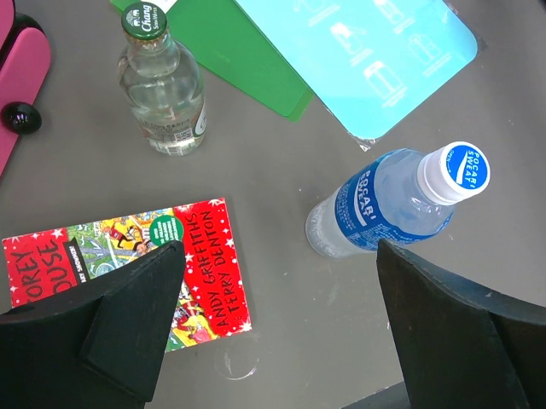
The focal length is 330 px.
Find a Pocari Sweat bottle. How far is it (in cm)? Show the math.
Location: (401, 200)
Edge pixels: (388, 153), (407, 243)
Apparent size = sqrt((407 - 388)^2 + (243 - 153)^2) = 92 px
Physical size ≈ 5.9 cm
Depth = focal length * physical size / apparent size = 330 * 5.9 / 92 = 21.2 cm
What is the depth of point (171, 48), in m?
0.226
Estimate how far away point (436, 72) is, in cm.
43.5
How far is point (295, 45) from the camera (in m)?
0.407
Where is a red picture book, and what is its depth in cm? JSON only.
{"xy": [49, 262], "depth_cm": 29.4}
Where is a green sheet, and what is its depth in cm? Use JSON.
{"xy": [217, 31], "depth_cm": 39.3}
